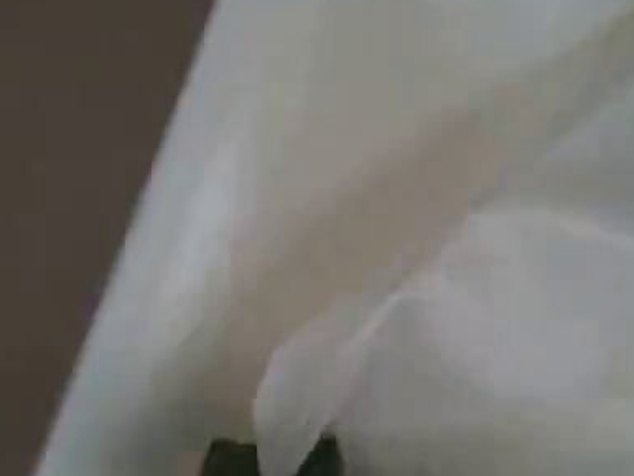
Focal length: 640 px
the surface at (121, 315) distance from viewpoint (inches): 8
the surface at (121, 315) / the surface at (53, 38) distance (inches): 4
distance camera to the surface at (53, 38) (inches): 9
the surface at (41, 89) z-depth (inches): 9
